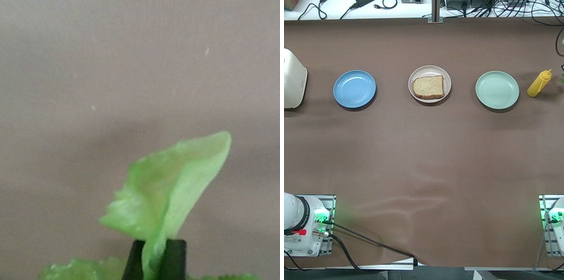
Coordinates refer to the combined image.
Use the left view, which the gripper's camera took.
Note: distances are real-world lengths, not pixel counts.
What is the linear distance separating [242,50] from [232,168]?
5.6cm

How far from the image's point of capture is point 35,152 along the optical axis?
0.21m

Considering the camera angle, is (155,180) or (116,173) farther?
(116,173)

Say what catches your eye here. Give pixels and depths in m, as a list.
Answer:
- lettuce leaf (169, 180): 0.158 m

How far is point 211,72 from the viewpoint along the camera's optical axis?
0.19m

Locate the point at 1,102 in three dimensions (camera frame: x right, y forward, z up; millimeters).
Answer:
(-62, 203, 17)

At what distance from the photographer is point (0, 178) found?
21.2 centimetres

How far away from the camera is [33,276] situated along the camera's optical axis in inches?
8.80

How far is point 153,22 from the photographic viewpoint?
188 mm

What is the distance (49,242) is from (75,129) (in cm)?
5.8

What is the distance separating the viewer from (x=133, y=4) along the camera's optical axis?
7.37 inches

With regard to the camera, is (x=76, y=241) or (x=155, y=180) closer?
(x=155, y=180)

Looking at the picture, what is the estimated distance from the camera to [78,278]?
0.15m

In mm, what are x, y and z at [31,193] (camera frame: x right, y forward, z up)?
(-51, 213, -25)

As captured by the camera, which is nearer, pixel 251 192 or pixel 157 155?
pixel 157 155

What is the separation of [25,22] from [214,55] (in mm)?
85

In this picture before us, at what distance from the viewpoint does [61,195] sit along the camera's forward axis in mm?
212
